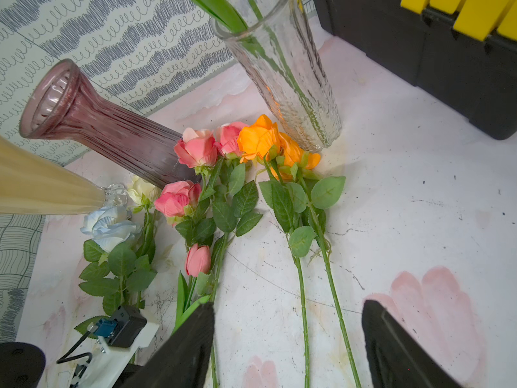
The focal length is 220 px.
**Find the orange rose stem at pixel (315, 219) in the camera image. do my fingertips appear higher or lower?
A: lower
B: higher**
A

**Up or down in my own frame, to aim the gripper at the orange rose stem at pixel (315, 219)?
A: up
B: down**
B

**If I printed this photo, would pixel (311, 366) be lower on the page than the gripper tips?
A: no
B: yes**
B

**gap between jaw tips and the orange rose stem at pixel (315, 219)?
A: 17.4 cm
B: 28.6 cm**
A

